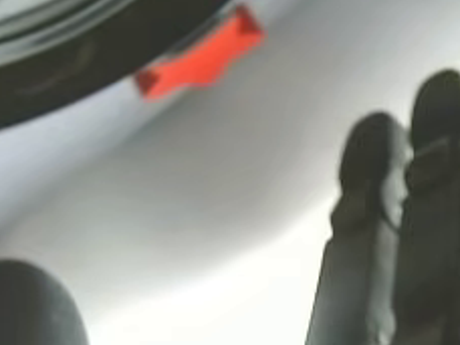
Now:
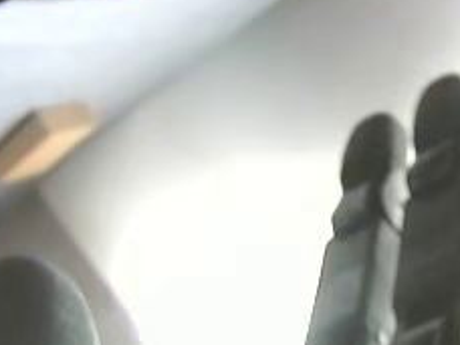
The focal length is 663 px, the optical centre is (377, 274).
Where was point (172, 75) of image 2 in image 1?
[49, 194]
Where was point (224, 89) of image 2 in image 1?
[102, 204]
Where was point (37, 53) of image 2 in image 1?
out of view
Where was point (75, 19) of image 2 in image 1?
out of view
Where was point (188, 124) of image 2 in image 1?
[68, 237]
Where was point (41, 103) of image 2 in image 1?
out of view
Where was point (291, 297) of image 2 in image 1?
out of view
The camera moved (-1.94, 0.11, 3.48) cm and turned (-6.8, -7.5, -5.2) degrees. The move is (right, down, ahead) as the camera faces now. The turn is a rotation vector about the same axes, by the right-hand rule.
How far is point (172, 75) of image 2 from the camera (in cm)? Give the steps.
Same point in image 1: (49, 194)
Lens distortion: small
Without the rotation = (49, 194) rotated by (6.8, 7.5, 5.2) degrees = (156, 94)
Shift in y = 94 - 75 = 19 px
Pixels from centre = 94 - 274 = -180 px
Depth = (focal length · move down - pixels from centre · move ahead) / shift = (663 · 0.11 - (-180) · 3.48) / 19 = (72.93 - (-626.4)) / 19 = 699.33 / 19 = 36.8 cm
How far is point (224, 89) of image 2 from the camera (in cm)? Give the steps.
Same point in image 1: (102, 204)
Lens distortion: small
Without the rotation = (102, 204) rotated by (6.8, 7.5, 5.2) degrees = (205, 107)
Shift in x = 205 - 224 = -19 px
Pixels from centre = 205 - 377 = -172 px
Depth = (focal length · move right - pixels from centre · move ahead) / shift = (663 · (-1.94) - (-172) · 3.48) / (-19) = (-1286.22 - (-598.56)) / (-19) = -687.66 / (-19) = 36.2 cm
